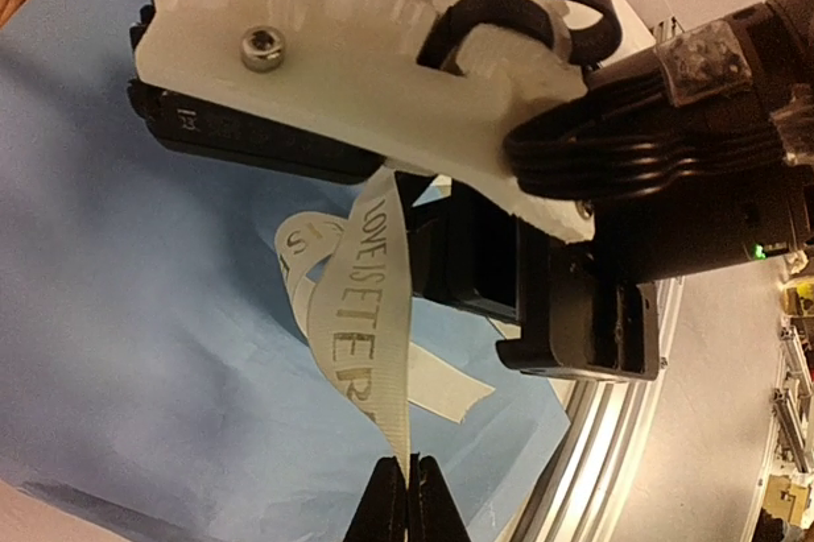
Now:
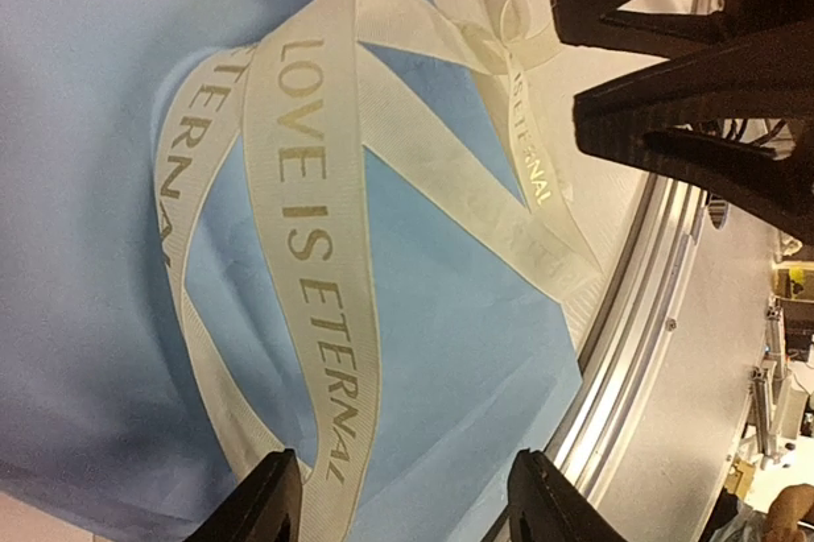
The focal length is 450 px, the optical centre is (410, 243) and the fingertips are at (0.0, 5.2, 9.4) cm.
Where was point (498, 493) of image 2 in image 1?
[488, 522]
